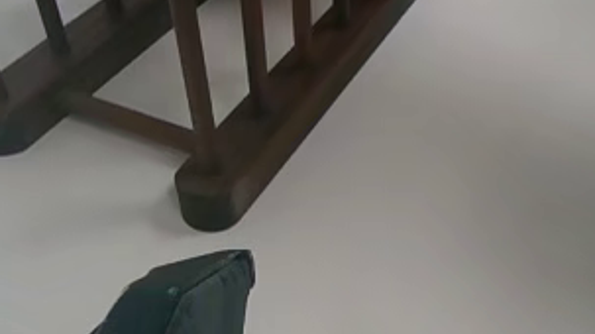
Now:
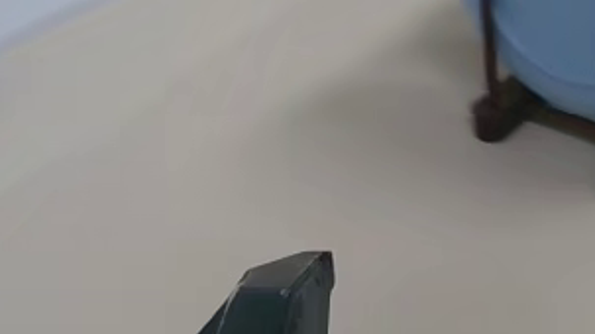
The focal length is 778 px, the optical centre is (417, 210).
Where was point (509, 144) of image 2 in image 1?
[31, 155]
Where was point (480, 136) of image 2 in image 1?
out of view
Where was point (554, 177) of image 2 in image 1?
[92, 205]
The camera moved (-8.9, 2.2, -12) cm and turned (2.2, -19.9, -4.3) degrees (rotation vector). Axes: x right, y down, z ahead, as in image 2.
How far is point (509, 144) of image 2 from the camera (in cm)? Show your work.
Same point in image 1: (31, 155)
Lens distortion: small
Without the rotation = (31, 155) rotated by (-2.2, 19.9, 4.3) degrees = (332, 173)
Shift in x = 332 - 509 = -177 px
Pixels from centre = 332 - 417 = -85 px
Depth = (focal length * move right - pixels from centre * move ahead) / shift = (778 * (-8.9) - (-85) * (-12)) / (-177) = (-6924.2 - 1020) / (-177) = -7944.2 / (-177) = 44.9 cm
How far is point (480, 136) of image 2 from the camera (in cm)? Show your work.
Same point in image 1: out of view, so can't triangulate
Depth ≈ 44.5 cm
